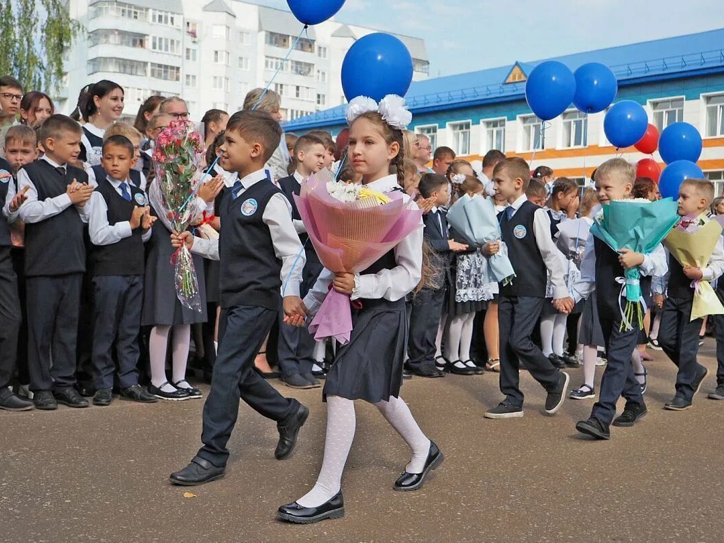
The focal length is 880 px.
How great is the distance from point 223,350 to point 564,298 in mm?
2970

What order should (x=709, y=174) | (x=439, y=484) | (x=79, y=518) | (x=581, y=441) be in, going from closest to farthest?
1. (x=79, y=518)
2. (x=439, y=484)
3. (x=581, y=441)
4. (x=709, y=174)

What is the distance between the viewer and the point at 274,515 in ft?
13.8

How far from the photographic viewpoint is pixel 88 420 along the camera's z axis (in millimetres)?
6009

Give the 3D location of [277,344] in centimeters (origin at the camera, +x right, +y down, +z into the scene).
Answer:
(-80, 69, 834)

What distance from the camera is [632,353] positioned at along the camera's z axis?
20.6ft

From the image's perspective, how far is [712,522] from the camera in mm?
4226

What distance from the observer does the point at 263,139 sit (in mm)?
4949

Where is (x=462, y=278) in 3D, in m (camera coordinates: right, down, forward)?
(1.04, 0.07, 9.00)

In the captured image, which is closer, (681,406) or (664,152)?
(681,406)

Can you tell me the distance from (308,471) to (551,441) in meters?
1.82

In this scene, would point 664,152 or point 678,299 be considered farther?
point 664,152

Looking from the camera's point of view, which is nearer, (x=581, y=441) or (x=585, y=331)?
(x=581, y=441)

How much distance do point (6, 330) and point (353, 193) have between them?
10.8 feet

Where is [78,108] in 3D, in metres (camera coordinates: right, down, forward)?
(-2.59, -1.49, 8.08)

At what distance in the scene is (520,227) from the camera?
23.3 feet

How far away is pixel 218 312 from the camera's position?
785cm

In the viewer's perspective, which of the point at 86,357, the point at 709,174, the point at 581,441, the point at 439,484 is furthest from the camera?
the point at 709,174

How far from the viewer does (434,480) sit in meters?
4.85

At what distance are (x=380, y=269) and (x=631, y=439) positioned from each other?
2.61 m

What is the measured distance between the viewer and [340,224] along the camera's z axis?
4202 mm

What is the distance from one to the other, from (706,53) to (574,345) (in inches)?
1032

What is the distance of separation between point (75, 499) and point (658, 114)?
33.3 m
